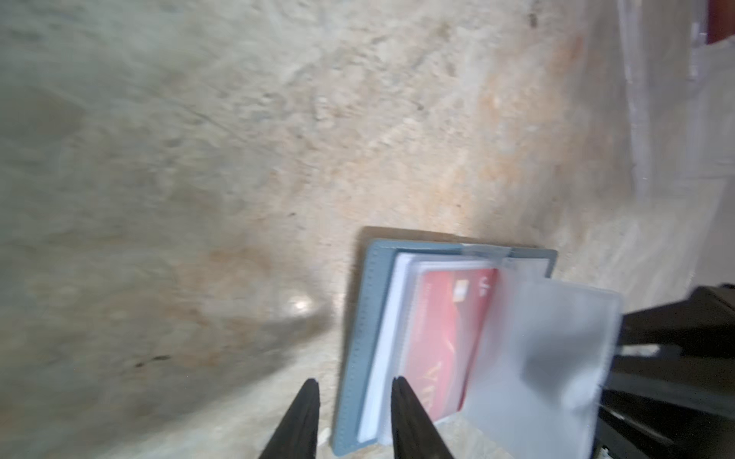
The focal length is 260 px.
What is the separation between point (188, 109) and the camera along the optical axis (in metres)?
0.072

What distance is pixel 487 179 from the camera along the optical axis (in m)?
0.138

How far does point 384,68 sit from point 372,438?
0.162 meters

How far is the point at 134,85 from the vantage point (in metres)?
0.066

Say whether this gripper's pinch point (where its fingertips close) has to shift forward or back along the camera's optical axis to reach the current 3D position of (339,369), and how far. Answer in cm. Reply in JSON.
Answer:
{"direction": "forward", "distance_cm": 2.6}

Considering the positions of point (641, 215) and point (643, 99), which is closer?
point (643, 99)

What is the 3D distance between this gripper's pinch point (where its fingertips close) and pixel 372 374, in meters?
0.028

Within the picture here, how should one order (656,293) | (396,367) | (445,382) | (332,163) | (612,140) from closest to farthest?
(332,163)
(396,367)
(445,382)
(612,140)
(656,293)

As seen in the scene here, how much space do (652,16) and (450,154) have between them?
7.92 inches

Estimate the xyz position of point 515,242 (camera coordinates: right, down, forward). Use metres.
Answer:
(0.104, -0.001, 0.165)

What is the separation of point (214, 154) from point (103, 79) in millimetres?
27

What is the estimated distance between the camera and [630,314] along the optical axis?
119mm

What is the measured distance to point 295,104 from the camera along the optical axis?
0.278 ft

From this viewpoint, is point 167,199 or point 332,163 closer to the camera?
point 167,199

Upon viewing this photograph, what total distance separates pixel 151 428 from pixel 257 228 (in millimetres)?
73

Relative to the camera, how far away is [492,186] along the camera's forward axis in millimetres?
141

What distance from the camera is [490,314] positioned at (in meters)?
0.146

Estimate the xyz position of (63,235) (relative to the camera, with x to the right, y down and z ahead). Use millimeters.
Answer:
(-75, -2, 66)

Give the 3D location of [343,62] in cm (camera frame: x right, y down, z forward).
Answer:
(-0.4, -5.9, 8.9)

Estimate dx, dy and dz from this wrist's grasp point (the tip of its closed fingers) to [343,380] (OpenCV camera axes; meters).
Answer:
(-0.004, 0.008, 0.025)

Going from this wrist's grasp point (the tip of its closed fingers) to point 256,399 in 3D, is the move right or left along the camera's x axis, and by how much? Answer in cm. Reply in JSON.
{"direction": "left", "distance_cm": 3.8}

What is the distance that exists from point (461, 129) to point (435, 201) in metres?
0.034

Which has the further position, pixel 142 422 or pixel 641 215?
pixel 641 215

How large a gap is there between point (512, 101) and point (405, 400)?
0.143m

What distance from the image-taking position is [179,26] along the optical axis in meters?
0.067

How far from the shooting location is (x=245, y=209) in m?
0.085

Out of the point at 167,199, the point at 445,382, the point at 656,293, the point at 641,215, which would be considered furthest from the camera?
the point at 656,293
